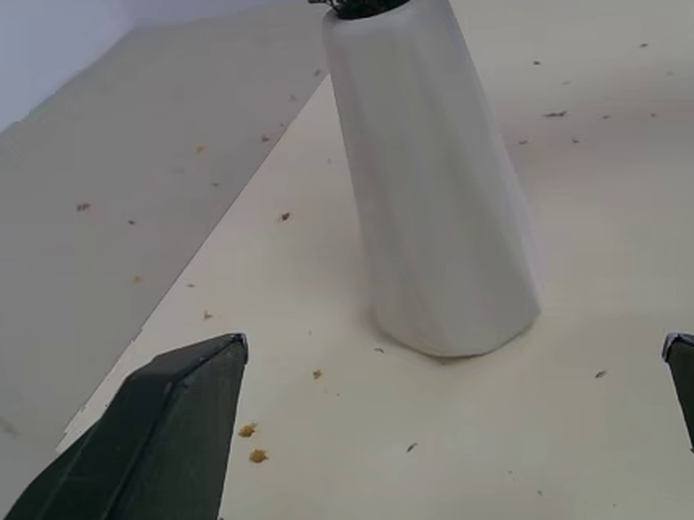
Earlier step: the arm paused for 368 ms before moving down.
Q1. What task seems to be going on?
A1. The gripper seems to be approaching a vase, perhaps to grasp it.

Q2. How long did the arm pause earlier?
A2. The arm paused for 368 ms.

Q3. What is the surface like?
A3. Pale, with scattered small bits

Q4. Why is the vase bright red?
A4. The vase isn't red; it is whitish.

Q5. the depth at the surface at (x=365, y=213) (centimeters)? Tell me briefly.
A5. 24.7 centimetres, roughly.

Q6. Is the surface at (x=313, y=326) set back farther from the camera than the cone vase @ (x=432, y=188)?
A6. yes

Q7. How do the surface at (x=404, y=144) and the surface at (x=269, y=151) compare, which is closer to the camera? Tell me briefly.
A7. Looks like the surface at (x=404, y=144).

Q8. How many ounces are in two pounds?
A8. 32 ounces

